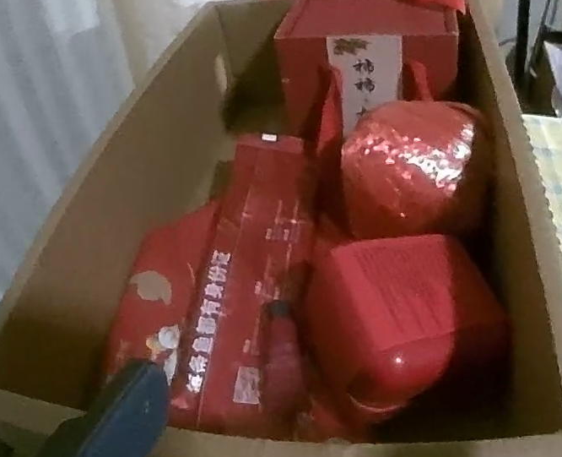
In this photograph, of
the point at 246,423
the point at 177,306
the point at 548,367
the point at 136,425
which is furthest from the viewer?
the point at 177,306

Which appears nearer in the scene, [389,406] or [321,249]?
[389,406]

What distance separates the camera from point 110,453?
0.279 feet

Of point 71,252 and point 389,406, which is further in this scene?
point 71,252

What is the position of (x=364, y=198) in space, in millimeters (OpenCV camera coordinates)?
(45, -16, 282)

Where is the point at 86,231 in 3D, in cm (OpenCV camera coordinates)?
(-10.7, 0.2, 27.1)

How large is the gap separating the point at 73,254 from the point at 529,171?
230 millimetres

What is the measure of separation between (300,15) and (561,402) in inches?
12.47

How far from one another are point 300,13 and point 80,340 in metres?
0.268

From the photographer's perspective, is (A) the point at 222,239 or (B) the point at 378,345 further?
(A) the point at 222,239

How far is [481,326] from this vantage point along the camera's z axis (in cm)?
21.6

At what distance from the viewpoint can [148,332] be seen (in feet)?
0.930

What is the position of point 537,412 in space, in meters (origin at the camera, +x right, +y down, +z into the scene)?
(0.094, 0.071, 0.171)

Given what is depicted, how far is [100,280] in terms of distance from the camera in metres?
0.282

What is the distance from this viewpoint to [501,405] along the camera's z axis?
23.2 centimetres

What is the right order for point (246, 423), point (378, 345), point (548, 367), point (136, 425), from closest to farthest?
1. point (136, 425)
2. point (548, 367)
3. point (378, 345)
4. point (246, 423)

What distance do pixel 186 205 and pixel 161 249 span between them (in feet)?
0.256

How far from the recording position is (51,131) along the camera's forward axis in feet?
1.481

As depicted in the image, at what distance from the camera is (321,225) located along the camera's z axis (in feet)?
1.085

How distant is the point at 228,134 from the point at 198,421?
0.960 ft

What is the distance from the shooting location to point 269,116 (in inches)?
18.89

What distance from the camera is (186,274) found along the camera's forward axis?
0.311m

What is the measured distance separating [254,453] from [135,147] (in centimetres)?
22.5
